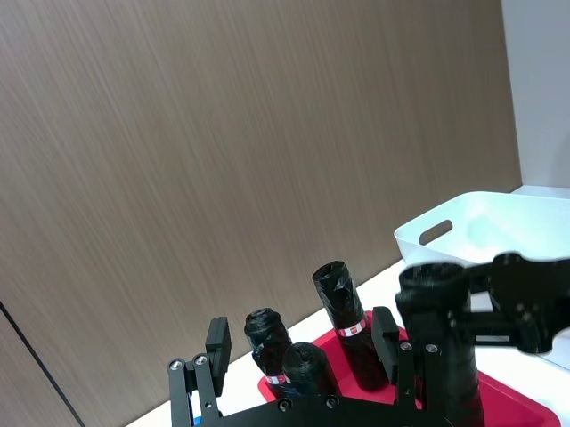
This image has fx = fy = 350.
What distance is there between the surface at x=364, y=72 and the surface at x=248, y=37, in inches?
8.4 in
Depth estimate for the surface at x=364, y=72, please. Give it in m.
0.611 m
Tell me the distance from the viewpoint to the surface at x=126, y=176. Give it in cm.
47.2 cm
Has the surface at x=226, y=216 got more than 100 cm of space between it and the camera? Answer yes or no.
no
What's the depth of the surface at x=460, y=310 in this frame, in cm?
25.0 cm
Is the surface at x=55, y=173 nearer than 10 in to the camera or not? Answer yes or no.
no
